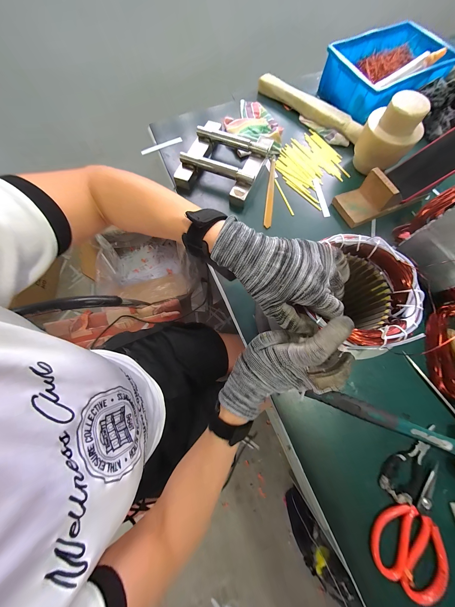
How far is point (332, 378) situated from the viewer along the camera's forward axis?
7.28 inches

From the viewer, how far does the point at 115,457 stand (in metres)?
0.21

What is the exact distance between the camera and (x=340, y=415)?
0.35 meters

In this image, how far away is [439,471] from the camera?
0.32 metres

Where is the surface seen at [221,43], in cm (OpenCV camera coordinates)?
(-3.3, -138.0, 108.7)

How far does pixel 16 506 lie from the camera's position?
0.14 m

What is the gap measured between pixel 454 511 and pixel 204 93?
192.8 centimetres

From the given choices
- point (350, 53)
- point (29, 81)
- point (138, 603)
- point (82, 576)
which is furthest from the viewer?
point (29, 81)

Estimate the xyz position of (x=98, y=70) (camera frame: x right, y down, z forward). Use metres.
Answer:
(-0.612, -1.111, 0.973)

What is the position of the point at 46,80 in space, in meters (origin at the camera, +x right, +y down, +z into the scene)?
(-0.861, -1.065, 0.975)

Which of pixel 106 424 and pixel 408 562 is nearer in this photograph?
pixel 106 424

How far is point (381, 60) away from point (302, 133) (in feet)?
0.90

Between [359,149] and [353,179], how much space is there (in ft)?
0.21

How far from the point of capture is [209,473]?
243mm

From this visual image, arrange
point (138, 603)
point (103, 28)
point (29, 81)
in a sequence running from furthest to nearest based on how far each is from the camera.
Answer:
point (29, 81)
point (103, 28)
point (138, 603)

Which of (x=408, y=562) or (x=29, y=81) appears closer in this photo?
(x=408, y=562)

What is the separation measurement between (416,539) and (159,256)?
1.10 meters

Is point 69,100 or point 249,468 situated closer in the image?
point 249,468

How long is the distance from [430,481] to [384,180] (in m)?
0.53

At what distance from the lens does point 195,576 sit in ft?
2.65

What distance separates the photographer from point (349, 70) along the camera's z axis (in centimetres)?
50.1

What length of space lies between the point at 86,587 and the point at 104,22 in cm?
152.7

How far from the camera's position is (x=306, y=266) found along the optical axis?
0.655 feet
